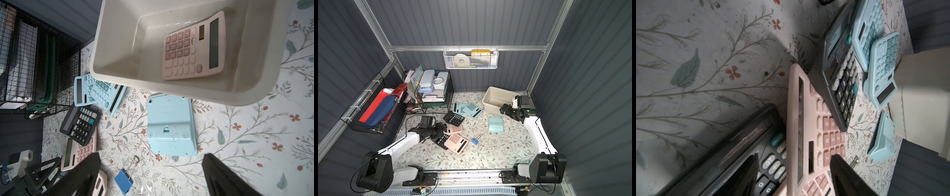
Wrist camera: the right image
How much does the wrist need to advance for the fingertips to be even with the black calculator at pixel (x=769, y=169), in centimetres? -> About 1.9 centimetres.
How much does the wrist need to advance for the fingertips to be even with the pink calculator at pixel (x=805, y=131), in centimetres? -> About 2.8 centimetres.
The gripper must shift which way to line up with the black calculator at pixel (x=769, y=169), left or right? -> Left.
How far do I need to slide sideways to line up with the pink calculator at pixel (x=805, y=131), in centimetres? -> Right: 1.4 centimetres.
